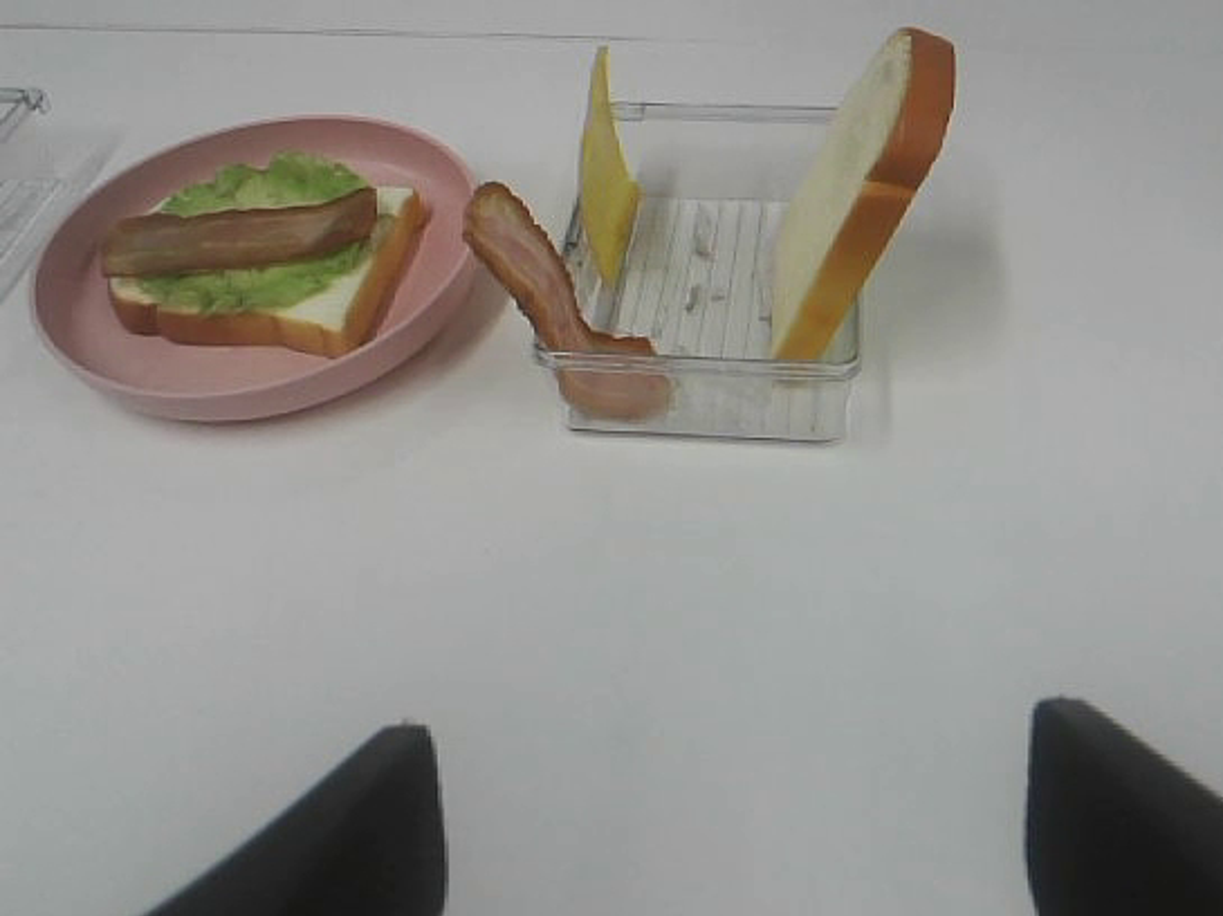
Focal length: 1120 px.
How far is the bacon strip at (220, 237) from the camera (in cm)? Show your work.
True span ≈ 12.5 cm
Opposite edges: (102, 251), (376, 219)
Apparent span = √((376 - 102)² + (251 - 219)²) = 276 px
Depth = focal length · true span / apparent span = 1120 · 12.5 / 276 = 50.7 cm
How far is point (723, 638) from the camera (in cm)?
41.7
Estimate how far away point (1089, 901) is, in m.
0.104
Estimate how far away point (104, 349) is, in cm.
51.7
